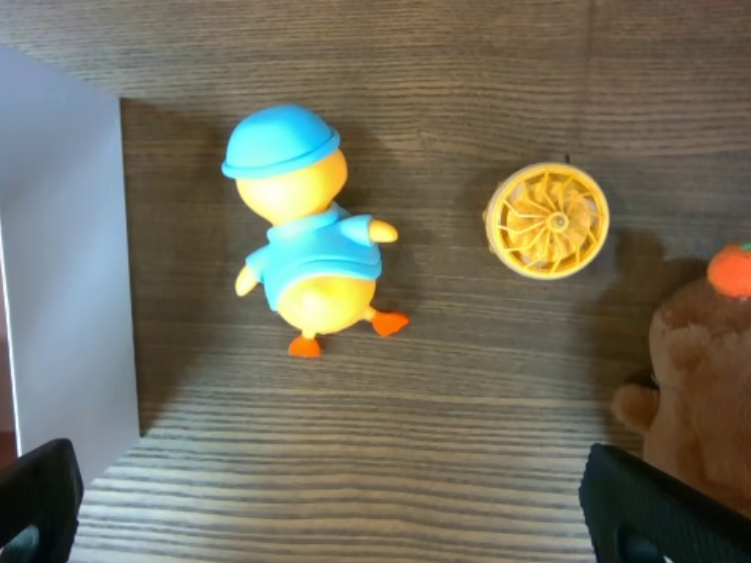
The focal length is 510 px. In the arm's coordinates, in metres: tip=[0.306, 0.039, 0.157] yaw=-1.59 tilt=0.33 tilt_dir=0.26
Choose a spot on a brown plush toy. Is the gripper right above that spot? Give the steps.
Brown plush toy: at (737, 421)
Where the gripper would land: (365, 322)
Offset right in the picture ≈ 0.138 m
Offset up in the picture ≈ -0.024 m
Picture right, in the arm's axes = (cos(yaw), sin(yaw)) = (cos(-1.59), sin(-1.59)) = (-0.019, -1.000)
Picture up, in the arm's axes = (-sin(yaw), cos(yaw)) = (1.000, -0.019)
Move = offset right × picture right + offset up × picture up = 0.138 × (-0.019, -1.000) + (-0.024) × (1.000, -0.019) = (-0.027, -0.138) m
Target = tip + move = (0.306, 0.039) + (-0.027, -0.138) = (0.279, -0.099) m
Distance to move = √((-0.027)² + (-0.138)²) = 0.141 m
Lined up (within 0.02 m)? 0.141 ≥ 0.02, so no
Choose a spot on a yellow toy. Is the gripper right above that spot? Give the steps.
Yellow toy: at (316, 266)
Where the gripper would land: (365, 322)
Offset right in the picture ≈ -0.020 m
Offset up in the picture ≈ 0.028 m
Picture right, in the arm's axes = (cos(yaw), sin(yaw)) = (cos(-1.59), sin(-1.59)) = (-0.019, -1.000)
Picture up, in the arm's axes = (-sin(yaw), cos(yaw)) = (1.000, -0.019)
Move = offset right × picture right + offset up × picture up = -0.020 × (-0.019, -1.000) + 0.028 × (1.000, -0.019) = (0.028, 0.019) m
Target = tip + move = (0.306, 0.039) + (0.028, 0.019) = (0.334, 0.058) m
Distance to move = √(0.028² + 0.019²) = 0.034 m
Lined up (within 0.02 m)? 0.034 ≥ 0.02, so no
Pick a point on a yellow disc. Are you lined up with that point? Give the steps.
Yellow disc: at (546, 211)
Where the gripper would land: (365, 322)
Offset right in the picture ≈ 0.078 m
Offset up in the picture ≈ 0.052 m
Picture right, in the arm's axes = (cos(yaw), sin(yaw)) = (cos(-1.59), sin(-1.59)) = (-0.019, -1.000)
Picture up, in the arm's axes = (-sin(yaw), cos(yaw)) = (1.000, -0.019)
Move = offset right × picture right + offset up × picture up = 0.078 × (-0.019, -1.000) + 0.052 × (1.000, -0.019) = (0.051, -0.079) m
Target = tip + move = (0.306, 0.039) + (0.051, -0.079) = (0.357, -0.040) m
Distance to move = √(0.051² + (-0.079)²) = 0.094 m
Lined up (within 0.02 m)? 0.094 ≥ 0.02, so no
